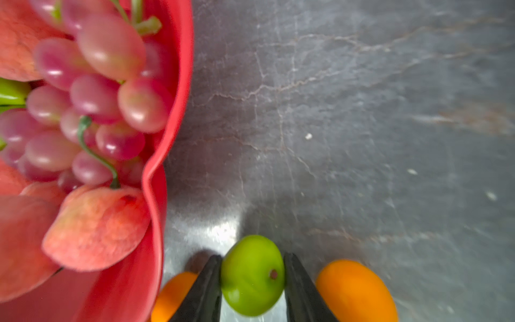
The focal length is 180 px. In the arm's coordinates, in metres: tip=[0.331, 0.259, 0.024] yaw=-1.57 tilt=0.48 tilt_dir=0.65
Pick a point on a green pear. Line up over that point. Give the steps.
Green pear: pixel (252, 278)
Going straight down, the gripper lands at: (249, 262)
Error right in the picture ≈ 0.007 m
Error up in the picture ≈ 0.005 m (measured in the arm's xy plane; from this camera angle, the point appears below the landing spot)
Picture right, in the arm's axes = (cos(yaw), sin(yaw)) = (cos(-1.57), sin(-1.57)) = (0.001, -1.000)
Picture up, in the arm's axes = (-sin(yaw), cos(yaw)) = (1.000, 0.001)
Move = error right × picture right + error up × picture up = 0.007 × (0.001, -1.000) + 0.005 × (1.000, 0.001) = (0.005, -0.007) m
New position = tip + move = (0.331, 0.259) + (0.005, -0.007) = (0.336, 0.252) m
Distance to move = √(0.005² + (-0.007)²) = 0.009 m
Already lined up (within 0.02 m)? 0.009 < 0.02, so yes
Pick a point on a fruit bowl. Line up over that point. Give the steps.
Fruit bowl: pixel (182, 70)
Going straight down, the gripper lands at: (249, 262)
Error right in the picture ≈ -0.006 m
Error up in the picture ≈ 0.077 m
Picture right, in the arm's axes = (cos(yaw), sin(yaw)) = (cos(-1.57), sin(-1.57)) = (0.001, -1.000)
Picture up, in the arm's axes = (-sin(yaw), cos(yaw)) = (1.000, 0.001)
Move = error right × picture right + error up × picture up = -0.006 × (0.001, -1.000) + 0.077 × (1.000, 0.001) = (0.077, 0.006) m
New position = tip + move = (0.331, 0.259) + (0.077, 0.006) = (0.408, 0.265) m
Distance to move = √(0.077² + 0.006²) = 0.077 m
Already lined up (within 0.02 m)? 0.077 ≥ 0.02, so no
